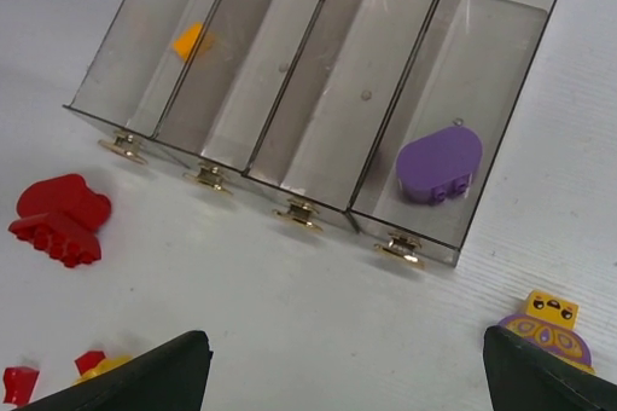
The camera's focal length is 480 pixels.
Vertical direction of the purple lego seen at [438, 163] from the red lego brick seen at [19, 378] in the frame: up
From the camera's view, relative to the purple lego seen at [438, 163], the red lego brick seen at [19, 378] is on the left.
